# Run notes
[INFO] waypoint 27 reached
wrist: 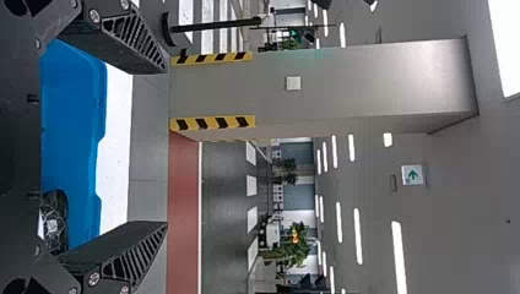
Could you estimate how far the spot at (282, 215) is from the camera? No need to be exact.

About 27 feet

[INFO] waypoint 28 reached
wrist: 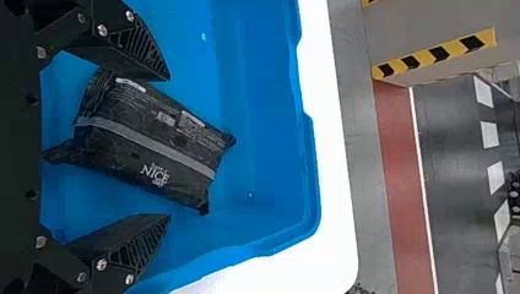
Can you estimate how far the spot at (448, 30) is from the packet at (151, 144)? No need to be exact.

About 7 feet

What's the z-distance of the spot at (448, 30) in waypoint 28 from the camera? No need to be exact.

About 6 feet

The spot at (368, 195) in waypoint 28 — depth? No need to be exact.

About 6 feet

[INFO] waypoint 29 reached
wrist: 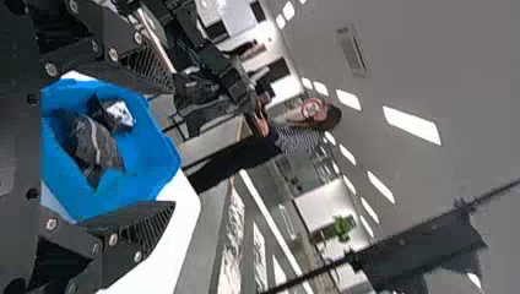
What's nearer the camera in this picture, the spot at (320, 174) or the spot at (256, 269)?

The spot at (256, 269)

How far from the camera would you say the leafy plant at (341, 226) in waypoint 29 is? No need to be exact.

About 23 feet

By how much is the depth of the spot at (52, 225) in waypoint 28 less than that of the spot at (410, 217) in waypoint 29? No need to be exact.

14 feet

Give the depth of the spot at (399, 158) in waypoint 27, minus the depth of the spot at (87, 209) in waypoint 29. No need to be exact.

10 feet

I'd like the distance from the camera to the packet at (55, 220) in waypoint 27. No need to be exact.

About 1 foot

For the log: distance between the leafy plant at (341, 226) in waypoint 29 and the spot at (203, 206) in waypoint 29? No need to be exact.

About 17 feet

